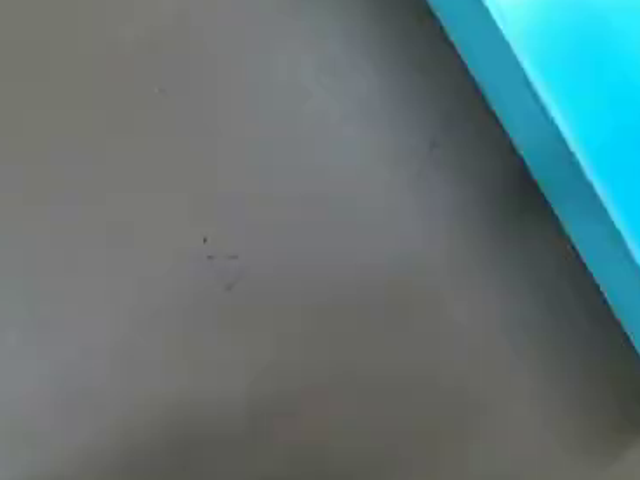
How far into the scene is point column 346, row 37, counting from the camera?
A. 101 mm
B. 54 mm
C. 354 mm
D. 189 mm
C.
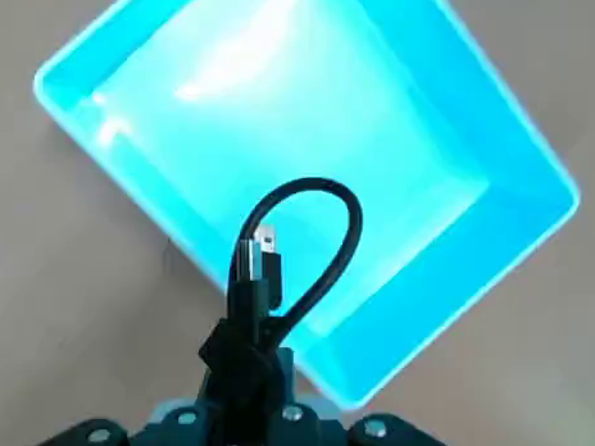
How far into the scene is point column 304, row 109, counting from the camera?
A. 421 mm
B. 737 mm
A.
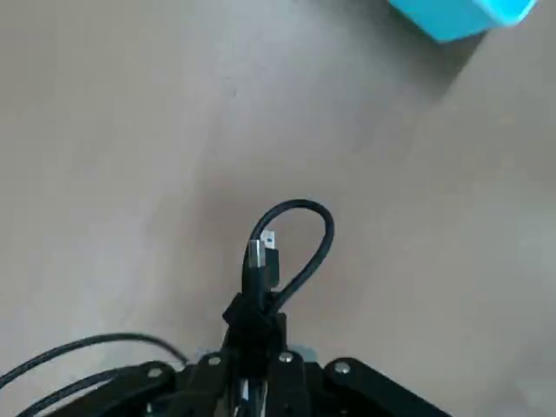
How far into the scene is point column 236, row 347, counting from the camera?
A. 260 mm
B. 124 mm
B.
